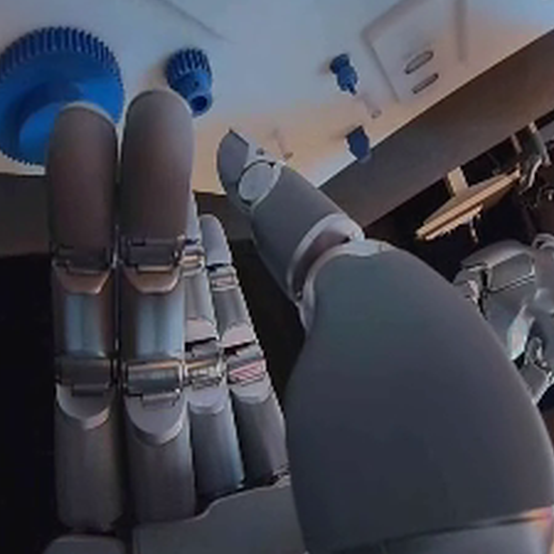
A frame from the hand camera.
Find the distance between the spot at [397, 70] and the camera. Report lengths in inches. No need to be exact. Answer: 9 inches from the camera.
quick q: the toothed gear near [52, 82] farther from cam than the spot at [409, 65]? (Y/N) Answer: N
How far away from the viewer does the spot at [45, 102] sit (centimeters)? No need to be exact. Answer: Approximately 11 centimeters.
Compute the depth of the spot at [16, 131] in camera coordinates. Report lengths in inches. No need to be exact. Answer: The spot at [16, 131] sits about 4 inches away.
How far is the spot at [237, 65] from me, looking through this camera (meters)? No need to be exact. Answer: The spot at [237, 65] sits about 0.17 meters away.
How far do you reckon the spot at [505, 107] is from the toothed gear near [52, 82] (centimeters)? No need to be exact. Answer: Straight line: 55 centimeters.
